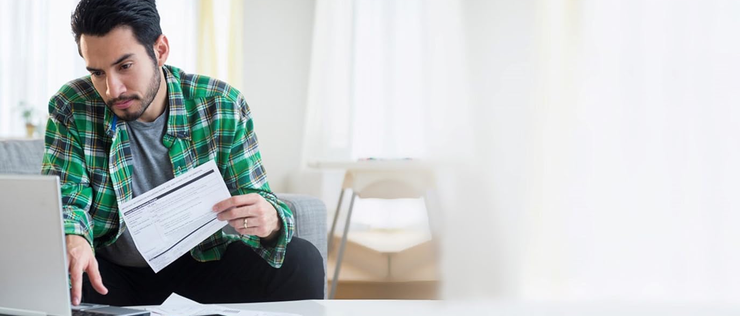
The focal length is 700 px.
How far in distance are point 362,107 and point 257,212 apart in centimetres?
244

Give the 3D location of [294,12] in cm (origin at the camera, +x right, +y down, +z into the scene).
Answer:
(-44, -86, 411)

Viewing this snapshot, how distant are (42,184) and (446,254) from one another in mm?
2518

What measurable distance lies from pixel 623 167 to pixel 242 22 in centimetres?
231

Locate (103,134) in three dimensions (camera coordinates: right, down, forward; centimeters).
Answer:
(-56, -5, 146)

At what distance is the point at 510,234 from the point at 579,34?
2.82 feet

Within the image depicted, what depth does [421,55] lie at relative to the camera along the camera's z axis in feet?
11.0

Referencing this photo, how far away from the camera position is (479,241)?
311 cm

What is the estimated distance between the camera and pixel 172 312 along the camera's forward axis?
104 centimetres

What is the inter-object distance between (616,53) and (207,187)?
187 cm

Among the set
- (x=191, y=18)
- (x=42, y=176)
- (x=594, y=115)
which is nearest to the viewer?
(x=42, y=176)

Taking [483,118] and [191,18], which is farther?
[191,18]

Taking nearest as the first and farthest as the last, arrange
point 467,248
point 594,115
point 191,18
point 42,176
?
1. point 42,176
2. point 594,115
3. point 467,248
4. point 191,18

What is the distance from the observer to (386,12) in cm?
358

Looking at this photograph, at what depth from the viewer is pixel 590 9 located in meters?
2.66

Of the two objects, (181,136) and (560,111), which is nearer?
(181,136)

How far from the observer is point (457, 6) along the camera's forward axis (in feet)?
10.3

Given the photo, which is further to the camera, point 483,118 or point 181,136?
point 483,118

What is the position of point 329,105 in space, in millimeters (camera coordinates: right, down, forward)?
(-223, -290, 3851)

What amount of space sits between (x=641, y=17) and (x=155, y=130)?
1.79 meters

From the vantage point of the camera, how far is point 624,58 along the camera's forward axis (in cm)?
255

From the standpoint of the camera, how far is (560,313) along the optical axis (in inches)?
42.1

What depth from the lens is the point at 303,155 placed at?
13.0 ft
